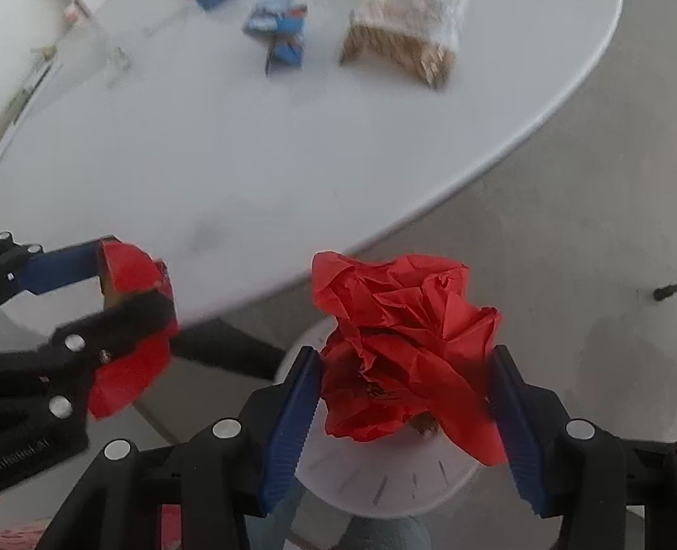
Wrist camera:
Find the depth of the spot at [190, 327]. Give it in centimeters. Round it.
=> 26 cm
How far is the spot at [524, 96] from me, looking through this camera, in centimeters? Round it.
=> 24 cm
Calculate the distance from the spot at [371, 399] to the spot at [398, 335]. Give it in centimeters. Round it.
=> 3 cm
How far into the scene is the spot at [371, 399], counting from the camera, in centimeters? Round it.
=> 12 cm
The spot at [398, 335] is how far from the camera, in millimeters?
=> 108 mm
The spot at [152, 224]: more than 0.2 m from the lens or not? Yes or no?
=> yes
